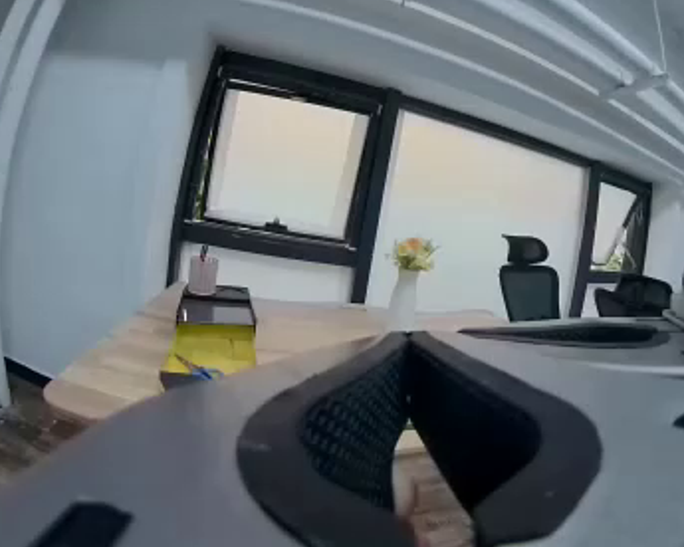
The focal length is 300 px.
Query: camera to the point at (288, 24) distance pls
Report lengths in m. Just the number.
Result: 1.00
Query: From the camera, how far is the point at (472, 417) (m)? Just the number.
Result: 0.08
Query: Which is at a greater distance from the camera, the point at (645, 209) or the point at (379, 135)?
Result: point at (645, 209)
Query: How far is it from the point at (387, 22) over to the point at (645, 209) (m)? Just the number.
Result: 2.80
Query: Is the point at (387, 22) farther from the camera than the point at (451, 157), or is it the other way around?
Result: point at (451, 157)
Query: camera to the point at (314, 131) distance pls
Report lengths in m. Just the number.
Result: 1.51
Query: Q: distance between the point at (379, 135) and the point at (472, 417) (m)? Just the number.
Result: 1.51
